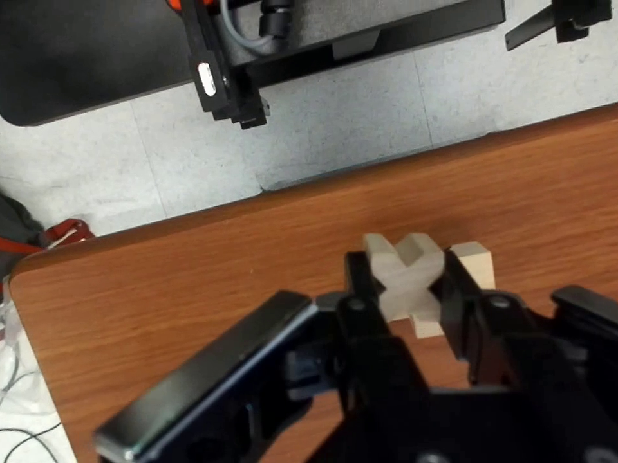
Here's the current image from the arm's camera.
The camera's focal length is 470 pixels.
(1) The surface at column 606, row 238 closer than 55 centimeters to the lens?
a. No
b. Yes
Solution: b.
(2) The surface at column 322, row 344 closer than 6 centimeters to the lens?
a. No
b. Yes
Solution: a.
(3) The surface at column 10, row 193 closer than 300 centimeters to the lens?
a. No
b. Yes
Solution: b.
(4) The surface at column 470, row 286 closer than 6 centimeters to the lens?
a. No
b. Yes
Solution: a.
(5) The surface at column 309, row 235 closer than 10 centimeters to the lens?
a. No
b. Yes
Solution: a.
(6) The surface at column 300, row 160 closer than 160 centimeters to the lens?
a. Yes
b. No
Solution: a.
